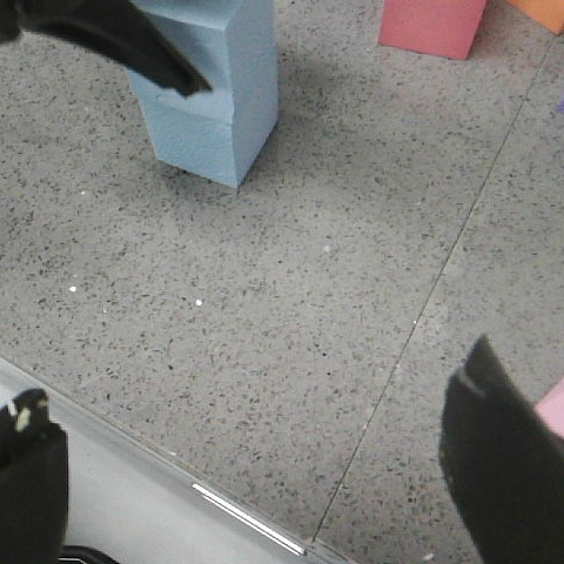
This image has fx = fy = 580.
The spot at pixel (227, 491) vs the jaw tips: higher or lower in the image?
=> lower
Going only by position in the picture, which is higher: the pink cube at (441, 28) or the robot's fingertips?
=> the pink cube at (441, 28)
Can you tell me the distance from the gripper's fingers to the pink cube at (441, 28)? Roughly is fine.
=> about 14 inches
